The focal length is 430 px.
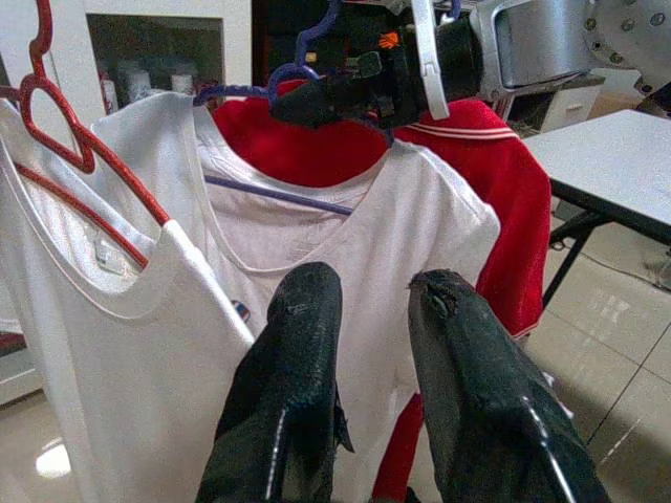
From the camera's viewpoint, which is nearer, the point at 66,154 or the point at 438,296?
the point at 438,296

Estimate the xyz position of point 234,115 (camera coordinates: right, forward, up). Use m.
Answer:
(-0.092, 0.371, 0.119)

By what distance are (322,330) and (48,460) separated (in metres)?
1.06

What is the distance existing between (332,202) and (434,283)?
0.27 meters

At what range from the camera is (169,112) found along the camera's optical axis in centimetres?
32.4

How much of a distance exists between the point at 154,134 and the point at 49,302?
143 mm

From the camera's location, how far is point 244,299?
379mm

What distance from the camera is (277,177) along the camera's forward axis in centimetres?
37.5

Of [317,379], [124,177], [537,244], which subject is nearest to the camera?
[317,379]

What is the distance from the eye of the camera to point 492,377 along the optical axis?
0.06 meters

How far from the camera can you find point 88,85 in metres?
0.72

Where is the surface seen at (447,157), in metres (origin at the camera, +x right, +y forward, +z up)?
(0.097, 0.378, 0.084)

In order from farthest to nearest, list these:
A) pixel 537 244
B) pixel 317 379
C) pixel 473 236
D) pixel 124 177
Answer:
pixel 537 244 > pixel 473 236 > pixel 124 177 > pixel 317 379

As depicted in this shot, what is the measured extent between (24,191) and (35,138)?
3.1cm

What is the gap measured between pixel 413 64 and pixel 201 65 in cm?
74.5

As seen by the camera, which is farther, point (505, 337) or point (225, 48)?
point (225, 48)

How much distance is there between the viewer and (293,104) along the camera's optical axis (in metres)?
0.28

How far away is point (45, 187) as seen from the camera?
25.2cm

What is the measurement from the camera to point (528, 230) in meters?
0.43

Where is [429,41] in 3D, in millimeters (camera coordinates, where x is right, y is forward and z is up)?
(51, 237, 118)

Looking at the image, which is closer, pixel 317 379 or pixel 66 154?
pixel 317 379

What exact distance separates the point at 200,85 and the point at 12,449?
0.84 m

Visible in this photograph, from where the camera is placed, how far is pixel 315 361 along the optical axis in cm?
6.8
